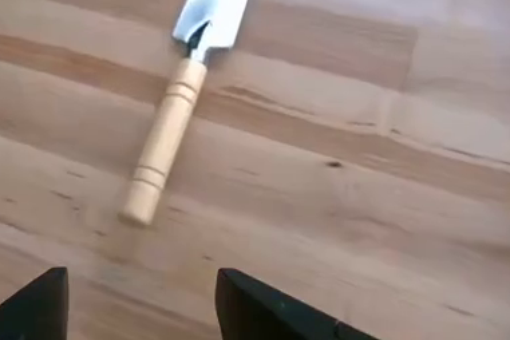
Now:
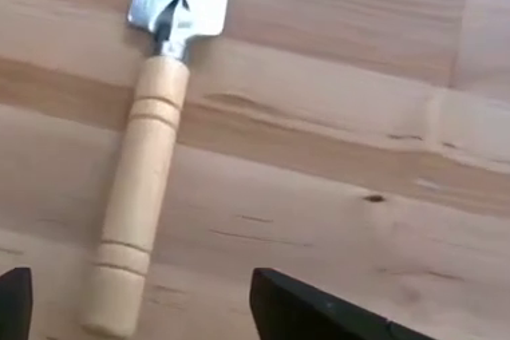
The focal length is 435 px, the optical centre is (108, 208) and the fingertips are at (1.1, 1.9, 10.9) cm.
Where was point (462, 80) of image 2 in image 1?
[411, 87]
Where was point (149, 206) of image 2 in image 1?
[168, 148]
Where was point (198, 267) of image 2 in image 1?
[202, 196]
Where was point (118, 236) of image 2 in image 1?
[147, 163]
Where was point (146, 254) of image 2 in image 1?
[163, 176]
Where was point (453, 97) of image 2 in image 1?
[402, 98]
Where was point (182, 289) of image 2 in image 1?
[189, 212]
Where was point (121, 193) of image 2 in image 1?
[152, 139]
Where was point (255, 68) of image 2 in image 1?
[257, 71]
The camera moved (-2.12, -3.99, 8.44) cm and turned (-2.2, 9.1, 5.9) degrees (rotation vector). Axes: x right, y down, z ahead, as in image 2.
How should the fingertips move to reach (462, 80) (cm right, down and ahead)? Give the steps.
Match in image 1: (411, 87)
Lens distortion: small
Without the rotation = (411, 87) rotated by (2.2, -9.1, -5.9) degrees = (308, 55)
Shift in x = 308 − 462 = -154 px
Pixels from centre = 308 − 108 = 200 px
Depth = (focal length × move right − pixels from centre × move ahead) ÷ shift = (435 × (-2.12) − 200 × 8.44) ÷ (-154) = (-922.2 − 1688) ÷ (-154) = -2610.2 ÷ (-154) = 16.9 cm
Right of the camera ≈ 14.0 cm
Down from the camera ≈ -5.0 cm
From the fingertips = (right, down, depth) − fingertips = (14.0, -5.0, 16.9) − (1.1, 1.9, 10.9) = (12.9, -6.9, 6.0) cm
Would closing now pinch that exact spot? no
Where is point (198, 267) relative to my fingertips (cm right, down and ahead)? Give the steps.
Match in image 1: (202, 196)
Lens distortion: small
Without the rotation = (202, 196) rotated by (2.2, -9.1, -5.9) degrees = (129, 174)
Shift in y = 174 − 267 = -93 px
Pixels from centre = 174 − 208 = -34 px
Depth = (focal length × move down − pixels from centre × move ahead) ÷ shift = (435 × (-3.99) − (-34) × 8.44) ÷ (-93) = (-1735.65 − (-286.96)) ÷ (-93) = -1448.69 ÷ (-93) = 15.6 cm
Right of the camera = (x − centre x) × depth ÷ focal length = (198 − 108) × 15.6 ÷ 435 = 3.2 cm
Down from the camera = (y − centre y) × depth ÷ focal length = (267 − 208) × 15.6 ÷ 435 = 2.1 cm
From the fingertips = (right, down, depth) − fingertips = (3.2, 2.1, 15.6) − (1.1, 1.9, 10.9) = (2.1, 0.2, 4.7) cm
Would closing now pinch that exact spot? no
